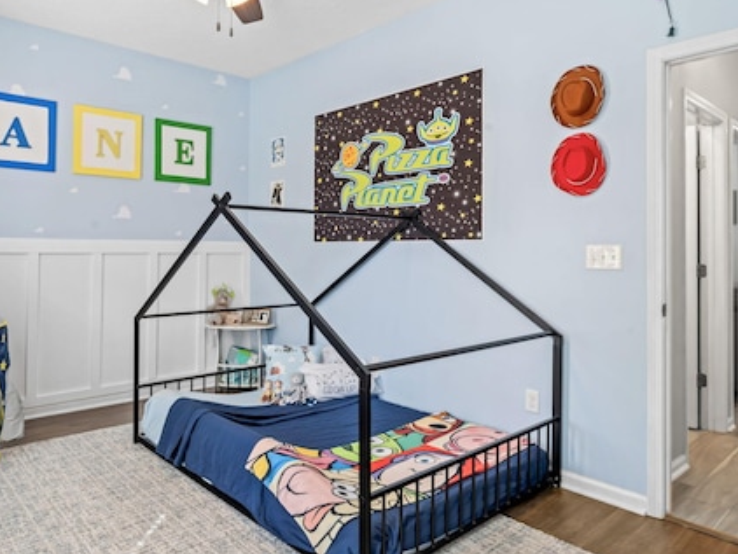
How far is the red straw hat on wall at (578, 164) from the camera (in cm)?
252.9
